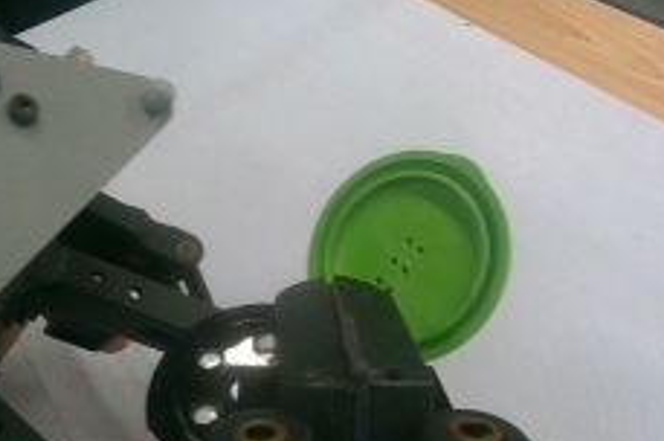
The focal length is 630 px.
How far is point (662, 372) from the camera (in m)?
0.22
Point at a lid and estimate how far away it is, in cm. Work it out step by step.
Position in the image: (410, 236)
Opposite edges: (346, 184), (497, 296)
Size in the image = √((497 − 346)² + (296 − 184)²) = 188 px
Physical size ≈ 3.6 cm
Distance = focal length × physical size / size in the image = 630 × 3.6 / 188 = 12.1 cm
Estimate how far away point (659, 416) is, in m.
0.21
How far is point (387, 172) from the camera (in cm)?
12.0
